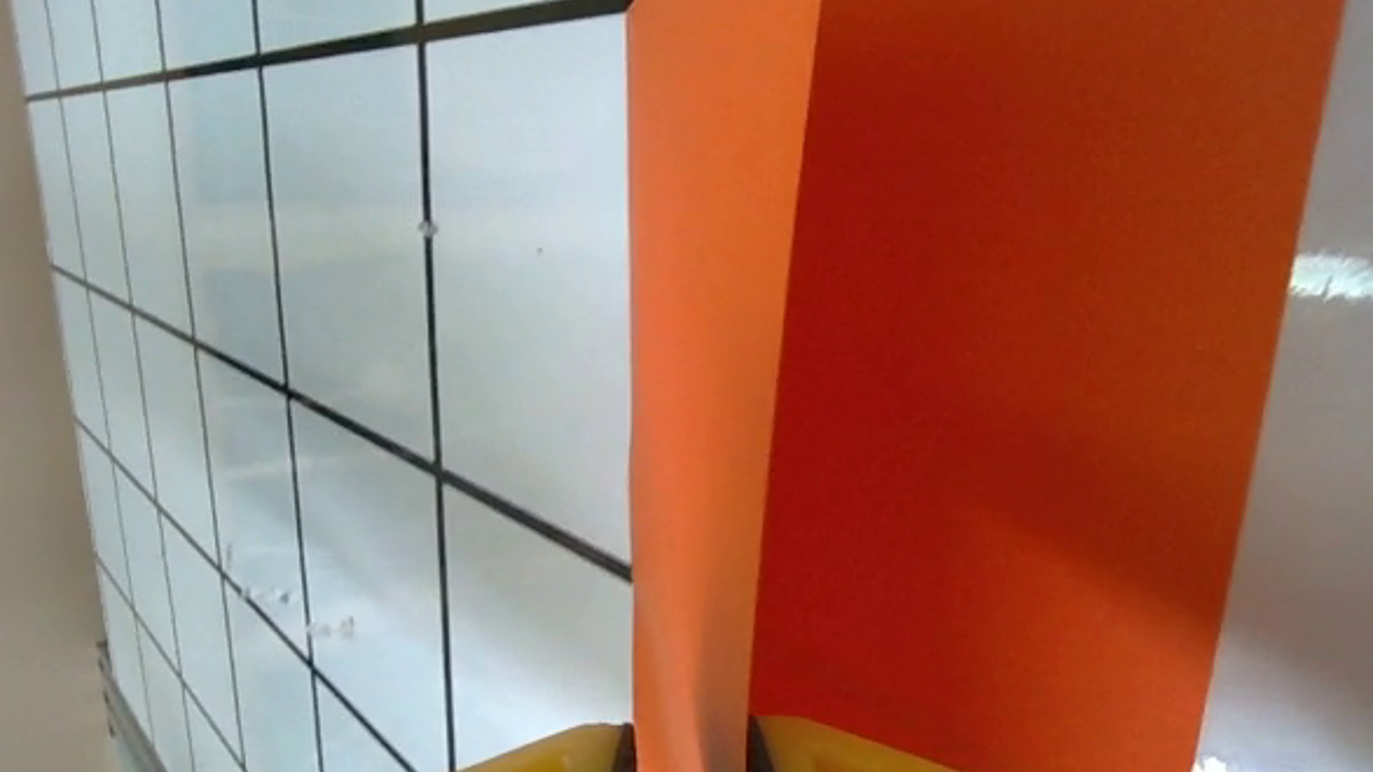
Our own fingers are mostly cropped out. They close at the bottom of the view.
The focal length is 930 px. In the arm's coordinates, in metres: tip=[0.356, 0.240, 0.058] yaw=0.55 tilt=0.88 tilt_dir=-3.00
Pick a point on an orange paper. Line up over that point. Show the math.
Orange paper: at (1023, 394)
Going straight down, the gripper lands at: (946, 643)
Error right in the picture: about 0.011 m
Error up in the picture: about 0.035 m
Picture right, in the arm's axes = (cos(yaw), sin(yaw)) = (cos(0.55), sin(0.55)) = (0.853, 0.523)
Picture up, in the arm's axes = (-sin(yaw), cos(yaw)) = (-0.523, 0.853)
Move = error right * picture right + error up * picture up = 0.011 * (0.853, 0.523) + 0.035 * (-0.523, 0.853) = (-0.009, 0.036) m
Target = tip + move = (0.356, 0.240) + (-0.009, 0.036) = (0.347, 0.276) m
Distance to move = sqrt((-0.009)^2 + 0.036^2) = 0.037 m
Lined up before moving (within 0.02 m)? 0.037 >= 0.02, so no
